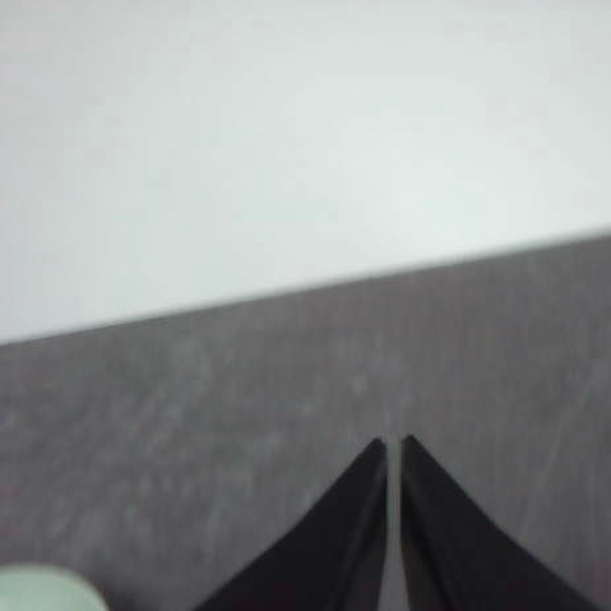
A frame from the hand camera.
Sideways distance, fingertips to the green plate at (29, 595) (cm)?
Answer:
19.0 cm to the left
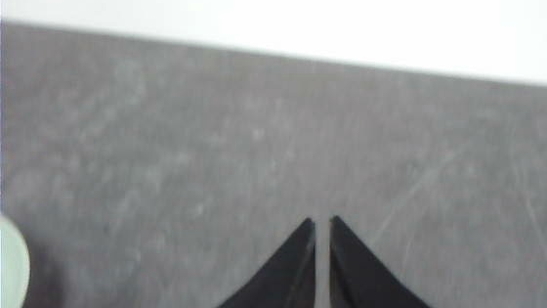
Sideways distance, fingertips to the green plate at (11, 280) (cm)?
Answer:
18.1 cm to the left
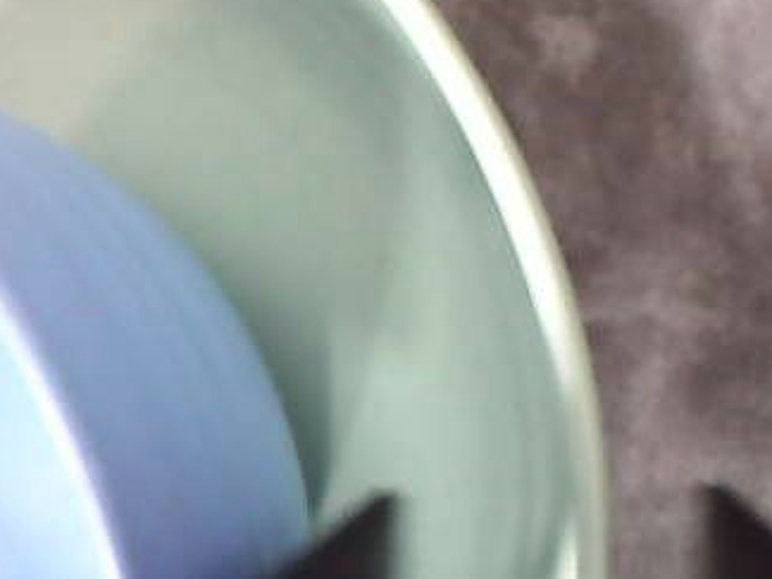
Sideways distance, fingertips to the plate at (408, 246) (cm)?
Answer:
1.8 cm to the left
